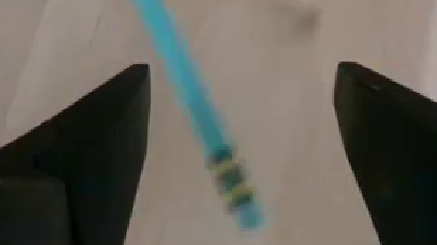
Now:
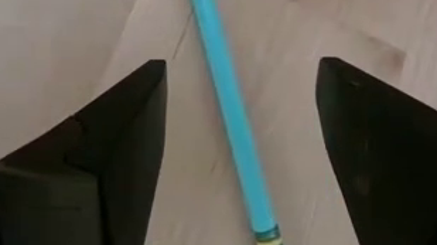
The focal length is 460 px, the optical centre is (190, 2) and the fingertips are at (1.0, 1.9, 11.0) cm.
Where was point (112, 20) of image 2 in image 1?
[28, 16]
